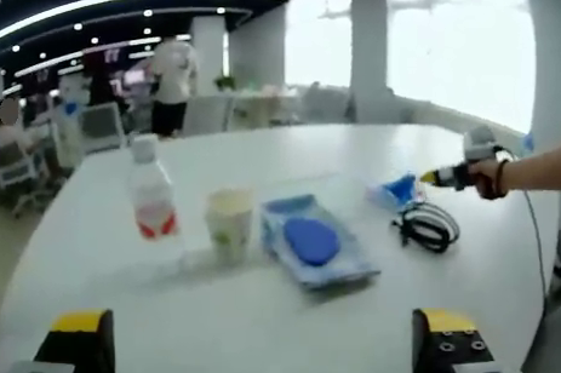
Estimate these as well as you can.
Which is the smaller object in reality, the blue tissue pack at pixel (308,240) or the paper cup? paper cup
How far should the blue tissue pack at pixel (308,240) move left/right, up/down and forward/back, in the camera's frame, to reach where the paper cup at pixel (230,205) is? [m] left 0.108, up 0.050, back 0.018
